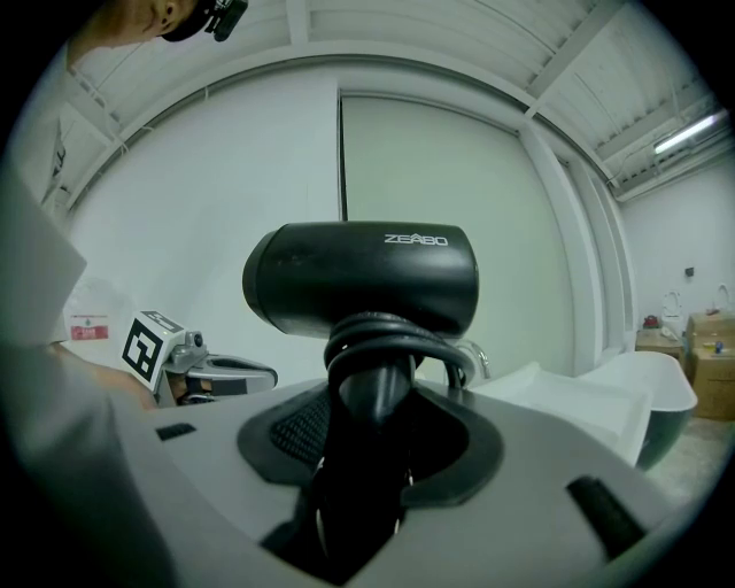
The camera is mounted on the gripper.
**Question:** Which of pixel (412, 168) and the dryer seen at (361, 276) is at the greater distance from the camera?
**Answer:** Pixel (412, 168).

